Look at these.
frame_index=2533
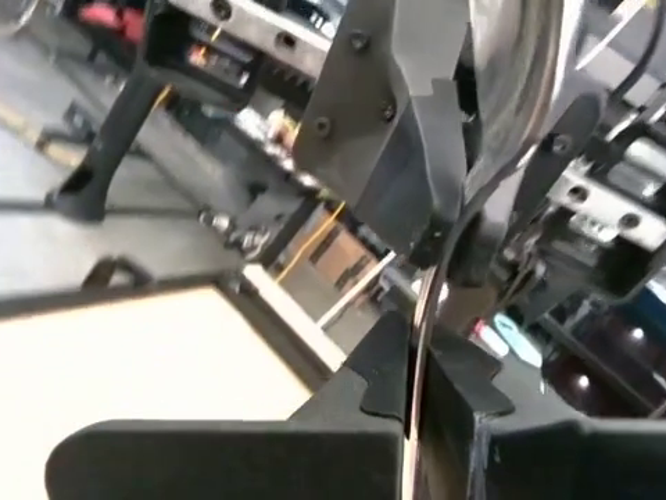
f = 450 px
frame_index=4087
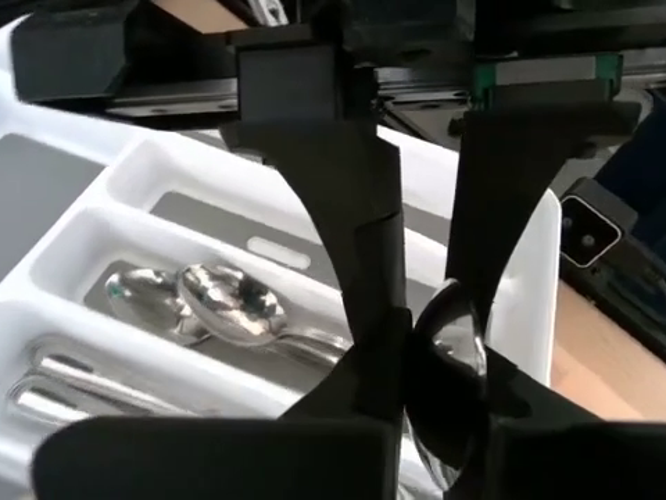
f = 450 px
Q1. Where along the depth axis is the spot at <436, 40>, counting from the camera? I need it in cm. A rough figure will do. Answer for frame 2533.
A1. 11 cm

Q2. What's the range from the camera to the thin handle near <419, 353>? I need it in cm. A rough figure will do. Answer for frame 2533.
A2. 9 cm

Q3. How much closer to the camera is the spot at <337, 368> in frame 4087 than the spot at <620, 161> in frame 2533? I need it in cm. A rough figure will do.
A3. 7 cm

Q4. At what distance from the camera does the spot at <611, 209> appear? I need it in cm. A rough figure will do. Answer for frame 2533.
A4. 15 cm

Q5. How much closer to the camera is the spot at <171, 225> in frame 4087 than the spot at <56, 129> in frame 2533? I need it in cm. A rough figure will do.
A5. 256 cm

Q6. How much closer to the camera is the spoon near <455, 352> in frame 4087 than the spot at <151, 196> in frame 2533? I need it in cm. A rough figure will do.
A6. 288 cm

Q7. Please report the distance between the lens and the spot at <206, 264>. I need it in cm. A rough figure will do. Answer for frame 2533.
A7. 270 cm

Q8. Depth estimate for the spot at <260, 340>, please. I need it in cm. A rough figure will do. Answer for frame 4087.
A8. 23 cm

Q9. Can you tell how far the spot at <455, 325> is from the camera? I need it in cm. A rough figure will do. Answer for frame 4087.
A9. 9 cm

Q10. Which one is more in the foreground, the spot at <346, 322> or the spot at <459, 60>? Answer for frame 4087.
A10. the spot at <459, 60>

